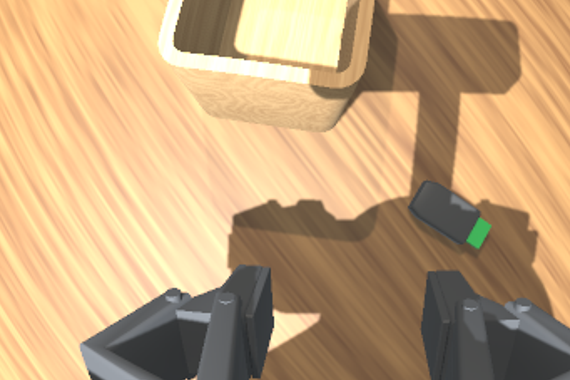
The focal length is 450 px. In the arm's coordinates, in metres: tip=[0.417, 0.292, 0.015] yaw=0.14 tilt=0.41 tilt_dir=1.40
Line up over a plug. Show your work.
Plug: at (448, 215)
Spot straight below the gripper: (323, 265)
Error right in the image ≈ 0.065 m
Error up in the image ≈ 0.028 m
Image right, in the arm's axes = (cos(yaw), sin(yaw)) = (cos(0.14), sin(0.14)) = (0.990, 0.140)
Image up, in the arm's axes = (-sin(yaw), cos(yaw)) = (-0.140, 0.990)
Move = error right * image right + error up * image up = 0.065 * (0.990, 0.140) + 0.028 * (-0.140, 0.990) = (0.060, 0.037) m
Goal = tip + move = (0.417, 0.292) + (0.060, 0.037) = (0.477, 0.329) m
Distance to move = sqrt(0.060^2 + 0.037^2) = 0.070 m
Lined up before the move (within 0.02 m)? 0.070 >= 0.02, so no
